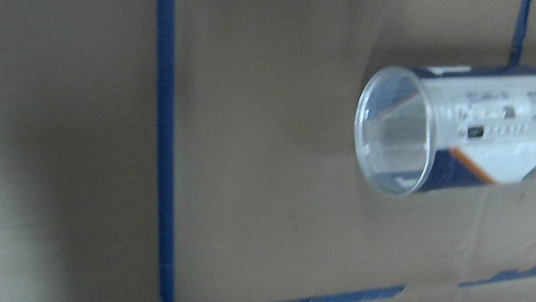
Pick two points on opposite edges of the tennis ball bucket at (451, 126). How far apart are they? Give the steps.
Real span: about 6.9 cm
Opposite edges: (445, 67), (445, 188)
Span in the image = 188 - 67 = 121 px
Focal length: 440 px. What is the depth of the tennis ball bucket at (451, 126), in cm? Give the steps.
Distance = focal length * real span / span in the image = 440 * 6.9 / 121 = 25.1 cm
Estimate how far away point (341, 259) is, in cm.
33.0
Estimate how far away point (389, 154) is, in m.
0.299
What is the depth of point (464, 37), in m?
0.300
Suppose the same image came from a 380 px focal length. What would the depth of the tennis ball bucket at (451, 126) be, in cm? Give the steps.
Distance = focal length * real span / span in the image = 380 * 6.9 / 121 = 21.7 cm
